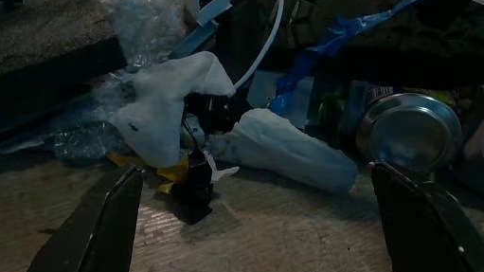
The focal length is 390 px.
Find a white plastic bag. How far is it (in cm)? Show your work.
Position in the image: (288, 150)
Opposite edges: (229, 131), (356, 167)
Span in the image = √((356 − 229)² + (167 − 131)²) = 132 px
Physical span ≈ 7.8 cm
Depth = focal length × physical span ÷ span in the image = 390 × 7.8 ÷ 132 = 23.0 cm
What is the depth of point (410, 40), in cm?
28.5
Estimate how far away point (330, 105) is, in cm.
29.0
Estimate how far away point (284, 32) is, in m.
0.310
